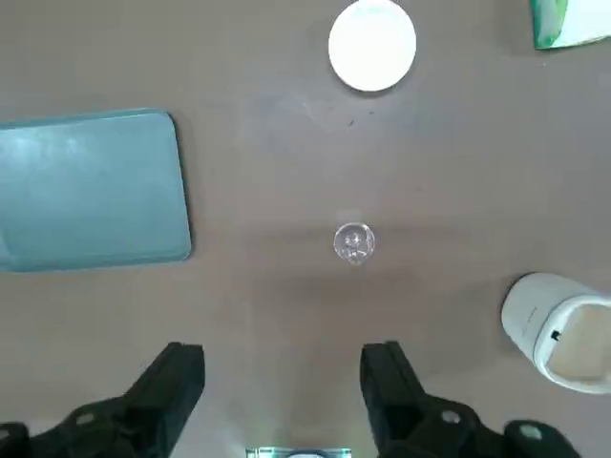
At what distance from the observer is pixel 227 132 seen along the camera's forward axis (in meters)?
0.583

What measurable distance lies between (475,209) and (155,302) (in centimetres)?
56.4

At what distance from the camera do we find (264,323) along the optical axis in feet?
2.119

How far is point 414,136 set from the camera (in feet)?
1.872

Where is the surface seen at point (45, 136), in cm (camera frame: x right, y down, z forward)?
(-42.9, -15.7, 59.6)

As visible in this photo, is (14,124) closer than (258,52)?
No

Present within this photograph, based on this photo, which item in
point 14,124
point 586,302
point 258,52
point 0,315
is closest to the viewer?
point 586,302

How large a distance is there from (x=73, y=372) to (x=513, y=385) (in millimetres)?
804

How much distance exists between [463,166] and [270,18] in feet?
1.213

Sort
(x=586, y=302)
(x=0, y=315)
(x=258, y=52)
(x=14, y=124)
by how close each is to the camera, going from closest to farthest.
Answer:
1. (x=586, y=302)
2. (x=258, y=52)
3. (x=14, y=124)
4. (x=0, y=315)

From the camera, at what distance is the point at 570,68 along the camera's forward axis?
1.769 ft

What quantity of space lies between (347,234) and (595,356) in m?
0.390

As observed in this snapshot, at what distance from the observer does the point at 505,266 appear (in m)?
0.604

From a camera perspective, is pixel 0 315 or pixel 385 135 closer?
pixel 385 135

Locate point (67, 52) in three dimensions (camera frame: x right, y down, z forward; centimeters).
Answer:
(-37.6, -28.2, 57.0)

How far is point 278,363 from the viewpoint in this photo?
25.97 inches

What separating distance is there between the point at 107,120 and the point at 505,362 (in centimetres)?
77.9

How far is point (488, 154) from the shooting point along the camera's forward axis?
570 mm

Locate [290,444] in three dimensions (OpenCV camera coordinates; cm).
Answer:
(-3.3, 39.9, 69.2)

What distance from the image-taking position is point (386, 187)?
0.588m

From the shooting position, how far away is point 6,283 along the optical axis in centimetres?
65.6

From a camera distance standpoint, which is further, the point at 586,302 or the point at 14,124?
the point at 14,124

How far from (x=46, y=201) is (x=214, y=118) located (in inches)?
12.68
